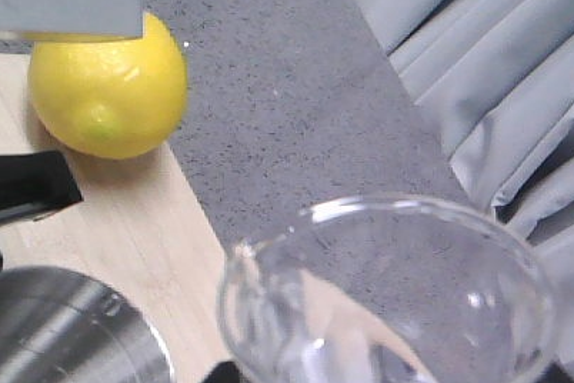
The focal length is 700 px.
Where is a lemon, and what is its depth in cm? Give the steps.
Position in the image: (109, 99)
Edge pixels: (37, 113), (186, 70)
Size in the image = sqrt((186 - 37)**2 + (113 - 70)**2) = 155 px
Physical size ~ 6.4 cm
Distance from the camera = focal length * physical size / size in the image = 700 * 6.4 / 155 = 28.9 cm
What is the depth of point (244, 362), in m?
0.103
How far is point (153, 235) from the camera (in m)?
0.336
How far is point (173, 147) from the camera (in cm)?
40.3
